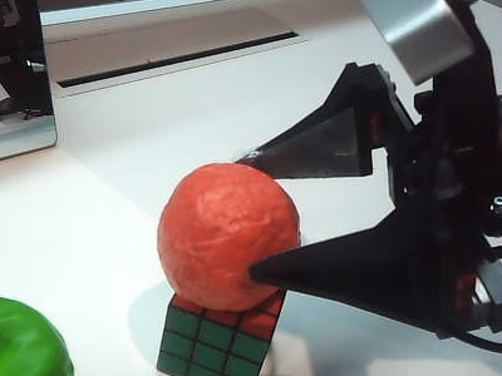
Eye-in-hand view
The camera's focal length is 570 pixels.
(1) the orange-red fruit at (230,217), width
[mm]
Solution: 56mm
